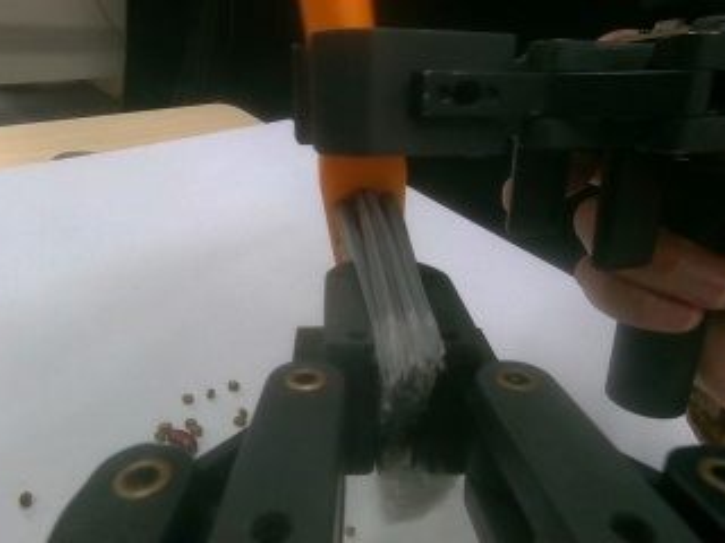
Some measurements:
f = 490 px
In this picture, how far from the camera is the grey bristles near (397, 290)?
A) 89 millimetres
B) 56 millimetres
A)
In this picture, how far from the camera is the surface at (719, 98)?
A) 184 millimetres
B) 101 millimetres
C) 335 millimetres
B)
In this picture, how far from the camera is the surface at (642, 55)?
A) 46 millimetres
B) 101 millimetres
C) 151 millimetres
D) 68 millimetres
B)
